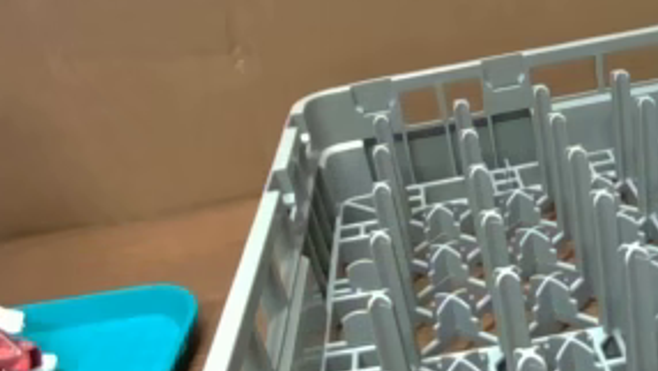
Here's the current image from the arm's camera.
The camera sees pixel (x=47, y=277) at a depth of 62.2 centimetres.
The camera sees pixel (x=626, y=114) at a depth of 45.8 centimetres.
The camera sees pixel (x=307, y=266) at a depth of 40.3 centimetres.
The camera sees pixel (x=442, y=282) at a depth of 43.2 centimetres.
The camera sees pixel (x=102, y=1) at a depth of 60.4 centimetres.
